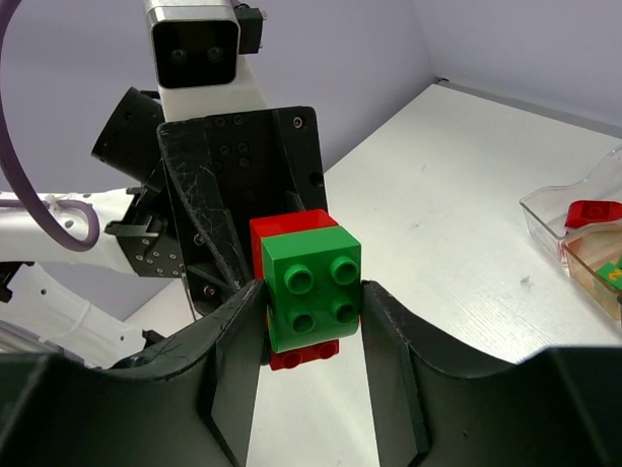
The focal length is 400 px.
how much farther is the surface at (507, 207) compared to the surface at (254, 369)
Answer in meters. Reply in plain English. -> The surface at (507, 207) is farther by 0.453 meters.
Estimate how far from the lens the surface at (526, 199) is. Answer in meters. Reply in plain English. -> 0.513 meters.
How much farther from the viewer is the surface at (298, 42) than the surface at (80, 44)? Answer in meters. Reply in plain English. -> The surface at (298, 42) is 0.154 meters farther back.
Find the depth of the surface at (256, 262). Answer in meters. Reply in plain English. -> Somewhere near 0.163 meters.
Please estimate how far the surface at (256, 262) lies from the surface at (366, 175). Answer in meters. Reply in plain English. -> About 0.653 meters apart.
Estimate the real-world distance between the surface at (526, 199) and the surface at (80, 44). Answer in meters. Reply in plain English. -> 0.677 meters
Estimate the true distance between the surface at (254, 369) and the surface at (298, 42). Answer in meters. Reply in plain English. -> That's roughly 0.743 meters.
